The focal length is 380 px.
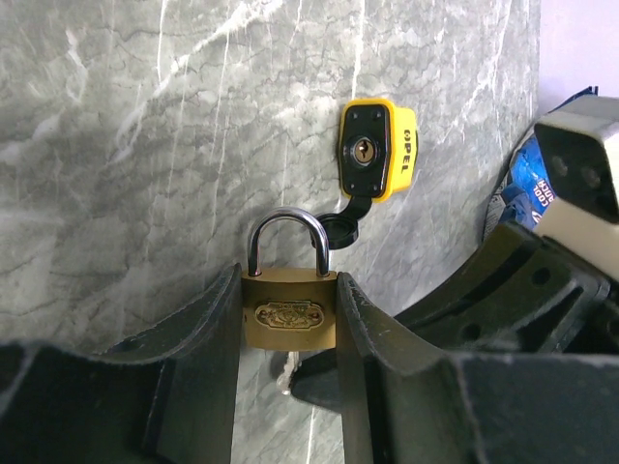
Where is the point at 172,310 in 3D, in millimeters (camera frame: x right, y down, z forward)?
(-48, 27, 135)

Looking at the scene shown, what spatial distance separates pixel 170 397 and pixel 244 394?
0.110 meters

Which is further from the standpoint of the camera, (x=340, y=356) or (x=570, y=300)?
(x=570, y=300)

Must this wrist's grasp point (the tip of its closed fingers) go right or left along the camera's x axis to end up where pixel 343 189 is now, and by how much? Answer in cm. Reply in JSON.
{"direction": "right", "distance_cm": 2.4}

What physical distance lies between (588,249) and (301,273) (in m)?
0.118

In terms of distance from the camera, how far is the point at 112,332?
12.0 centimetres

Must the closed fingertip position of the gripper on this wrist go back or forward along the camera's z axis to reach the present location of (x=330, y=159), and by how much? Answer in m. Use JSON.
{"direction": "forward", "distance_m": 0.042}

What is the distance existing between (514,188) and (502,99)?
0.098 meters

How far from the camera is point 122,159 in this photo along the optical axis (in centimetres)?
11.8

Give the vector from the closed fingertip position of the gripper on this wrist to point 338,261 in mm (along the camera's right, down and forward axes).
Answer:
(22, -3, 55)

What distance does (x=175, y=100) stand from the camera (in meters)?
0.129

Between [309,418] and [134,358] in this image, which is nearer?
[134,358]

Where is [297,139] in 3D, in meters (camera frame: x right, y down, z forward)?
(-0.005, -0.043, 0.174)

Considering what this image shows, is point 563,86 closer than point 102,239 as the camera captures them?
No

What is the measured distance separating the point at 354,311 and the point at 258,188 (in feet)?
0.257

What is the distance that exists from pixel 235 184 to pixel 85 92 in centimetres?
5.9

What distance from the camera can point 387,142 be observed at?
0.177 m

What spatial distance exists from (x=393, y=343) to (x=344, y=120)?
13.4 centimetres

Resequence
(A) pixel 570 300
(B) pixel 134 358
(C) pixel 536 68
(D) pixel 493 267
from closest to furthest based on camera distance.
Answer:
(B) pixel 134 358, (A) pixel 570 300, (D) pixel 493 267, (C) pixel 536 68

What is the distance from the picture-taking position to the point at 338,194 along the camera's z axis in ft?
0.651

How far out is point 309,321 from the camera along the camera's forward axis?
5.60 inches

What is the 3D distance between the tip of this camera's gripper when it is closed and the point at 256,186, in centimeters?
4.2

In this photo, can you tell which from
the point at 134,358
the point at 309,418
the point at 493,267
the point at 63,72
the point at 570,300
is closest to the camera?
the point at 134,358

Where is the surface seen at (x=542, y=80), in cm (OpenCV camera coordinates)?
(31.3, -20.6, 50.1)

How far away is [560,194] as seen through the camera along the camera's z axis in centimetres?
17.1

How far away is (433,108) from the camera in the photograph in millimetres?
272

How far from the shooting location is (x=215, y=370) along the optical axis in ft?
0.296
